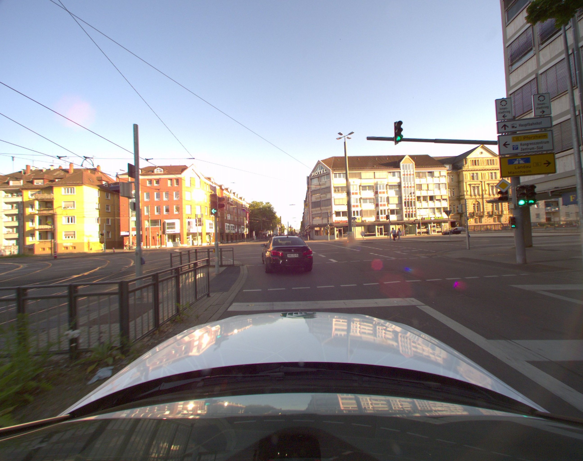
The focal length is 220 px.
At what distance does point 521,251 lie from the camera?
11804mm

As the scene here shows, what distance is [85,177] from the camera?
5085cm

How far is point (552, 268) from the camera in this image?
770 cm

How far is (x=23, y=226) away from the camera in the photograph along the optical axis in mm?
50472

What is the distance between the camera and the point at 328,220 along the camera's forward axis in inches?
1945

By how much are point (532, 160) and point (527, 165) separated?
0.27 m

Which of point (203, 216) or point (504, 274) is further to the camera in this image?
point (203, 216)

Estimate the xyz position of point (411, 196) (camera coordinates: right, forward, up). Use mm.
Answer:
(27988, 52896, 7769)

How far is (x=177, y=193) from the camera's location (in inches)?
2141

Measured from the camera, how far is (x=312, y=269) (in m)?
8.51

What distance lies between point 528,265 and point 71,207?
7153cm

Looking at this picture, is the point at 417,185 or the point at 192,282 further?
the point at 417,185

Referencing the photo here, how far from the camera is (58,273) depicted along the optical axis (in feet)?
37.1

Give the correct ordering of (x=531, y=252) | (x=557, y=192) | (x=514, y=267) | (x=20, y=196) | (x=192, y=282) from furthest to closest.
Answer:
(x=20, y=196), (x=531, y=252), (x=557, y=192), (x=514, y=267), (x=192, y=282)

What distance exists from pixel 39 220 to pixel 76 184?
1365 centimetres

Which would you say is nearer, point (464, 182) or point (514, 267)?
point (514, 267)

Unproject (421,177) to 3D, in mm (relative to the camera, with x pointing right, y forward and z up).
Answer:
(30854, 53586, 12453)

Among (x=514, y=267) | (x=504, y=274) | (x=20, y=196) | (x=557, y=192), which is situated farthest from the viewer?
(x=20, y=196)

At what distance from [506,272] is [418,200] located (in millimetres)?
56246

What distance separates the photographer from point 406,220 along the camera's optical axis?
2044 inches

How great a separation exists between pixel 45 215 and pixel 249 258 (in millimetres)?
64478

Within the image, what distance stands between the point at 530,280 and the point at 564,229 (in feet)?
105

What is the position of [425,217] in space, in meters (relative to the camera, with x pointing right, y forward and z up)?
(31.22, 52.22, 2.86)
